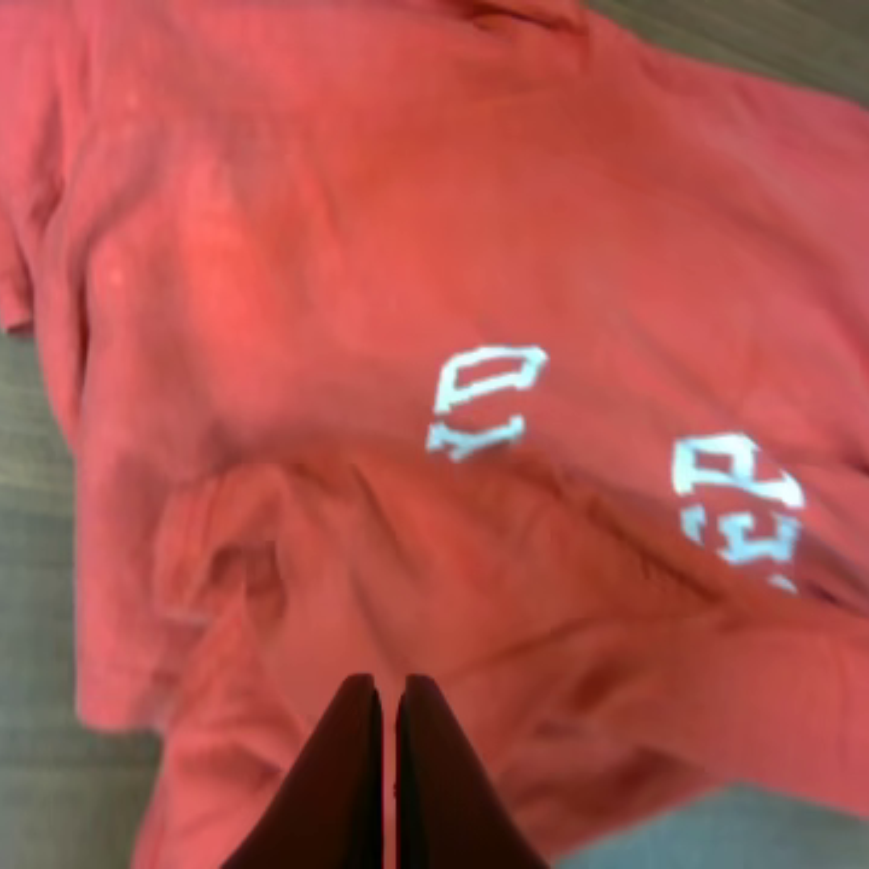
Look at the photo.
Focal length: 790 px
gripper aim correction toward the red cloth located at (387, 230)	0 centimetres to the left; 2 centimetres up
fingertip plane to the red cloth	20 centimetres
